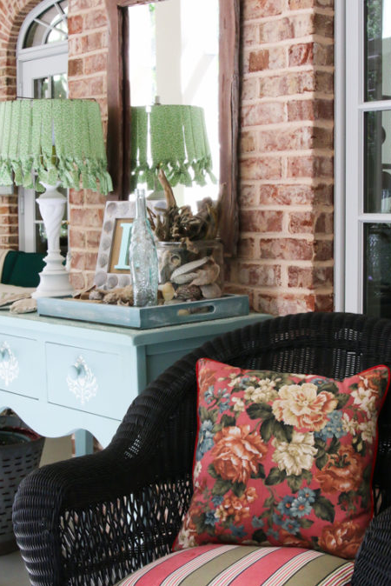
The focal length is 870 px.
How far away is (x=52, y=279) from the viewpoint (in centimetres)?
296

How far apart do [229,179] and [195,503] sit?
1171 millimetres

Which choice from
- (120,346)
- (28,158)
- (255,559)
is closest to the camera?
(255,559)

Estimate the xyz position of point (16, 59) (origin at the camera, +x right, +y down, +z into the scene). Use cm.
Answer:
(-137, -179, 663)

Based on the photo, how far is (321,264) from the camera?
2.56m

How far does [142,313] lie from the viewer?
93.6 inches

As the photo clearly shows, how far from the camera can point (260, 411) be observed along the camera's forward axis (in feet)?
6.24

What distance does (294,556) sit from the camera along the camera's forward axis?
1709 mm

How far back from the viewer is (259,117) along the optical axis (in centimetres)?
266

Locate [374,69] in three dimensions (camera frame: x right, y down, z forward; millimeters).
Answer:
(507, -632, 2466)

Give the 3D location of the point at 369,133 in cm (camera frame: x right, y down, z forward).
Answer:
(50, -46, 250)

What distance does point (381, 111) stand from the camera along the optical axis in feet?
8.07

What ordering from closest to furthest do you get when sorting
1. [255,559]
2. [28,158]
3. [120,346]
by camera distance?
[255,559] < [120,346] < [28,158]

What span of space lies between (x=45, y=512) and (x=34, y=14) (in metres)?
5.43

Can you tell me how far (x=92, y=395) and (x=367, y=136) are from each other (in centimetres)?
108

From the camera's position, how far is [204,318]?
254 centimetres

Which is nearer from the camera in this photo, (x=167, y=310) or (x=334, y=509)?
(x=334, y=509)

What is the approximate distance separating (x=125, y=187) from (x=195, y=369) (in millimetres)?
1144

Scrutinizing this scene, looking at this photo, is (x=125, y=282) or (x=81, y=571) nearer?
(x=81, y=571)

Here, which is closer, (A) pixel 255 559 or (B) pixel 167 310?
(A) pixel 255 559

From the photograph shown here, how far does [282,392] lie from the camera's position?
1.92 metres

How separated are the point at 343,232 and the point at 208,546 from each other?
1106 mm

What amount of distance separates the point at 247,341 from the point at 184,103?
3.35 feet
